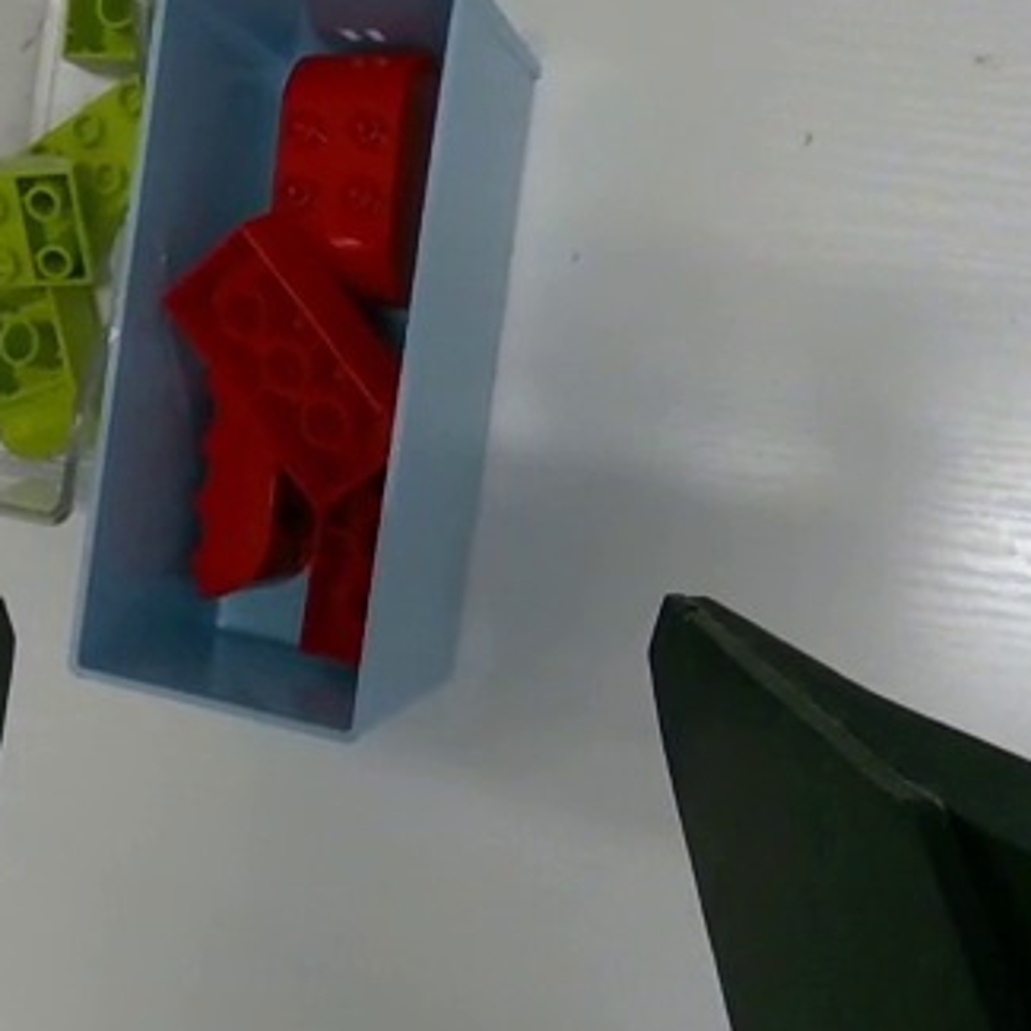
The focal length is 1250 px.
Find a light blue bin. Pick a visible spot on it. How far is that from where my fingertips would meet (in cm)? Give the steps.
Where the fingertips would meet: pixel (329, 622), depth ~ 14.9 cm
Light blue bin: pixel (242, 14), depth ~ 30.2 cm
Ahead = object depth - fingertip depth = 30.2 - 14.9 = 15.3 cm
Right of the fingertips ~ -2.4 cm
Down from the fingertips ~ -12.5 cm
Total distance = sqrt(ahead**2 + right**2 + down**2) = sqrt(15.3**2 + (-2.4)**2 + (-12.5)**2) = 19.9 cm
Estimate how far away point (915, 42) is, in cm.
29.2
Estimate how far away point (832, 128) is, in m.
0.298
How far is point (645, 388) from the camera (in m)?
0.314
